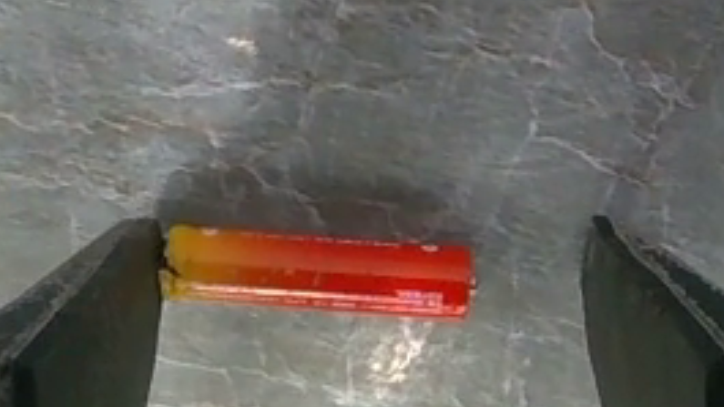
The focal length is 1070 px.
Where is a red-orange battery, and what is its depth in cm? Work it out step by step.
Location: (209, 263)
Opposite edges: (165, 262), (471, 282)
Apparent span = sqrt((471 - 165)**2 + (282 - 262)**2) = 307 px
Real span ~ 4.2 cm
Distance from the camera = focal length * real span / apparent span = 1070 * 4.2 / 307 = 14.6 cm
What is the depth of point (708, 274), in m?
0.15
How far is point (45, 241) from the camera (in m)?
0.16
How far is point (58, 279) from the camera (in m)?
0.12
